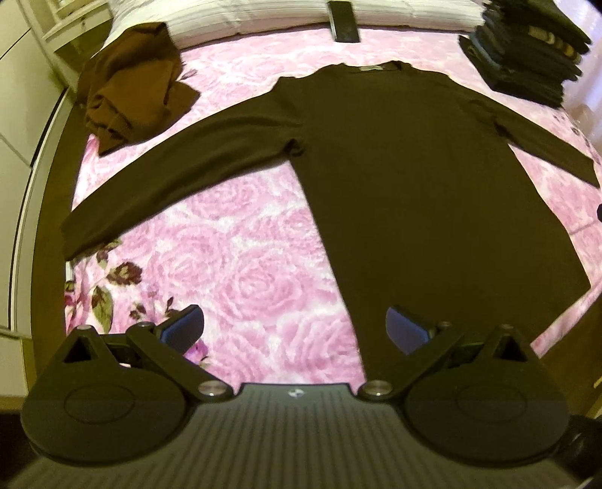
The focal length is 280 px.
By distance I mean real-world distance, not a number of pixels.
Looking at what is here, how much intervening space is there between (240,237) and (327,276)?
12.8 centimetres

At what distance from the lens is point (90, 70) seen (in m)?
0.522

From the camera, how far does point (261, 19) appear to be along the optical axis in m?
0.572

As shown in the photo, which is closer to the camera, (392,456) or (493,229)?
(392,456)

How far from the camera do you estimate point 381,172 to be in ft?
1.369

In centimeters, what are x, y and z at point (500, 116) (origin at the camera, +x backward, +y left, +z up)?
(-49.1, -49.2, 29.8)

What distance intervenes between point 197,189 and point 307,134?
201mm

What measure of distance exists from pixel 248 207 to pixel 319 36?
55.2cm

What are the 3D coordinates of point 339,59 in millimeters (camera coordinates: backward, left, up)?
(-557, -101, 427)

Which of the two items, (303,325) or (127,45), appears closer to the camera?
(303,325)

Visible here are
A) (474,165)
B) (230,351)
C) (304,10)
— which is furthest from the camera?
(304,10)

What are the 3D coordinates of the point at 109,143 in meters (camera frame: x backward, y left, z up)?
(-0.446, 0.375, 0.194)

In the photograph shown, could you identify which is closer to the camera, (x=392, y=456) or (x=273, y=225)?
(x=392, y=456)

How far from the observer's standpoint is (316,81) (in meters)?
0.512

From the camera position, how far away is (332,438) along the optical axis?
45mm

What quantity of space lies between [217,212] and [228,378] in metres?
0.229

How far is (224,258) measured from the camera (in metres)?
0.367

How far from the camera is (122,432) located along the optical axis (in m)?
0.039

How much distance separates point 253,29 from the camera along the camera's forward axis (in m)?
0.594

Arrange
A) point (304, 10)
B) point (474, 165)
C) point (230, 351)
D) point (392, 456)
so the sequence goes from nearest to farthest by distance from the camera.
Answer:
point (392, 456)
point (230, 351)
point (474, 165)
point (304, 10)

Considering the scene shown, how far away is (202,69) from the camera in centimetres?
55.9

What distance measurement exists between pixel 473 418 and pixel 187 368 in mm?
74

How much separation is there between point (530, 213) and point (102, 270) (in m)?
0.732
